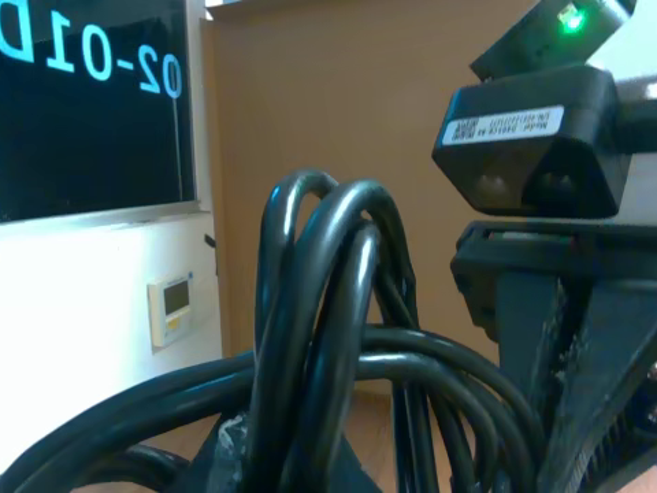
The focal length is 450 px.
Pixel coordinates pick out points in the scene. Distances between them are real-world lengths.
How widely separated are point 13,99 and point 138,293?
35.6 centimetres

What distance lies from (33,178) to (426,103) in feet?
2.105

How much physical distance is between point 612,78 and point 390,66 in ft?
2.392

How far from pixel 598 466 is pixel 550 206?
83mm

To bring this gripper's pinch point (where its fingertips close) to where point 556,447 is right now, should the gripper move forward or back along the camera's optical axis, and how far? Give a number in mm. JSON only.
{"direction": "forward", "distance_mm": 30}

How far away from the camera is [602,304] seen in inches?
5.53

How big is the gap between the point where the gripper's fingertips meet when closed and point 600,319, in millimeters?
101

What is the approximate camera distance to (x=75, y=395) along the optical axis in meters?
0.631

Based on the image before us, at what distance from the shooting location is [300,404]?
0.069 metres

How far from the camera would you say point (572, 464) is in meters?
0.123

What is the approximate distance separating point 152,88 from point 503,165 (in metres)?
0.863

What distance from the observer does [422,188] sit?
82.8cm

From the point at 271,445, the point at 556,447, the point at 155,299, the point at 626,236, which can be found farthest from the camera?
the point at 155,299

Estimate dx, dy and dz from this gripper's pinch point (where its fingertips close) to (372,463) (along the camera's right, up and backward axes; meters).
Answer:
(0.077, -0.304, -0.604)

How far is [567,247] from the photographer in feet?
0.529

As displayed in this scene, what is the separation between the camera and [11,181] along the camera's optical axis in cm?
57.2

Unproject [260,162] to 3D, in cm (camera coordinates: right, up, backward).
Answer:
(-14.5, 17.7, -92.9)

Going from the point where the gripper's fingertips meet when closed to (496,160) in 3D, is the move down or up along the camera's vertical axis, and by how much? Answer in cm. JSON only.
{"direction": "up", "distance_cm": 5.9}

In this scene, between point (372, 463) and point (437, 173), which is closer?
point (372, 463)

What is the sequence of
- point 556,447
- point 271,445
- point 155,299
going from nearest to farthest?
1. point 271,445
2. point 556,447
3. point 155,299

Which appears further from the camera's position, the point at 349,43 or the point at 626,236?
the point at 349,43

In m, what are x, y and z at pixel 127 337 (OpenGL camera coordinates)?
(-0.345, -0.156, -0.733)

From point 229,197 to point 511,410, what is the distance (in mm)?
908

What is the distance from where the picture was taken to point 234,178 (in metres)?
0.959

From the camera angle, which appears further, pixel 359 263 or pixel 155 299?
pixel 155 299

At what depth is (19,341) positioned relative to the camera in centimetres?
54.1

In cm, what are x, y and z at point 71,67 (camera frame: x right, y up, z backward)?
(-40.5, 28.2, -66.1)
